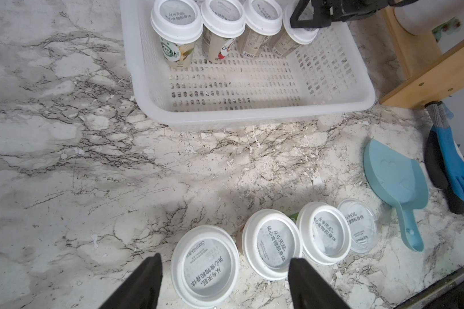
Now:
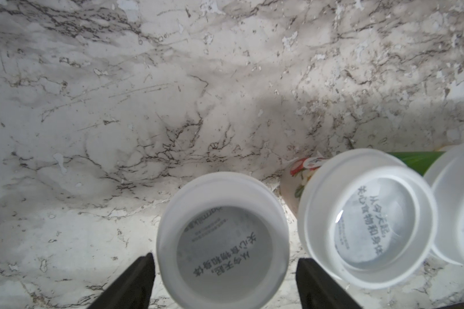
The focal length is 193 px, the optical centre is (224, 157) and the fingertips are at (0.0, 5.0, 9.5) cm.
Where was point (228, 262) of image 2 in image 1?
[209, 275]
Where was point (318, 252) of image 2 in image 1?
[253, 262]
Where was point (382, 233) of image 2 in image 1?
[283, 249]
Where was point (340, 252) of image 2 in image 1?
[265, 261]
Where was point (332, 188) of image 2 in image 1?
[252, 227]
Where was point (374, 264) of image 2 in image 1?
[283, 266]
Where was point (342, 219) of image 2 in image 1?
[262, 243]
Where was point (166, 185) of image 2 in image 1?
[164, 249]
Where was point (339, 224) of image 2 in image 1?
[262, 246]
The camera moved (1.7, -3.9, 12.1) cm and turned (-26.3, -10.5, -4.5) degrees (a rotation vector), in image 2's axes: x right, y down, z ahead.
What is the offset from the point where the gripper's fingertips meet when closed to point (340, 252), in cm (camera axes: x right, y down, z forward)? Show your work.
Same point in image 1: (265, 261)
Lens distortion: small, but non-square pixels can throw off triangulation
Depth by eye: about 10.4 cm
Right of the camera: about 6.3 cm
Down from the camera: about 4.8 cm
From the fingertips = (right, down, depth) - fingertips = (6.3, 4.8, 10.4) - (0.0, 5.0, 9.5) = (6.3, -0.2, 0.9) cm
Between the fingers? no
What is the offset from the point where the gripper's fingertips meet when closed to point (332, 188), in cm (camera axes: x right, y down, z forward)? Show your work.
Same point in image 1: (252, 227)
Lens distortion: small, but non-square pixels can throw off triangulation
Depth by eye: about 9.2 cm
Right of the camera = (x - centre x) * depth / focal length = (332 - 224) * 9.2 / 193 = 5.1 cm
Down from the camera = (y - centre y) * depth / focal length = (188 - 157) * 9.2 / 193 = 1.5 cm
From the fingertips = (right, down, depth) - fingertips = (5.1, 1.5, 9.2) - (0.0, 5.0, 9.5) = (5.1, -3.5, -0.3) cm
Between the fingers? no
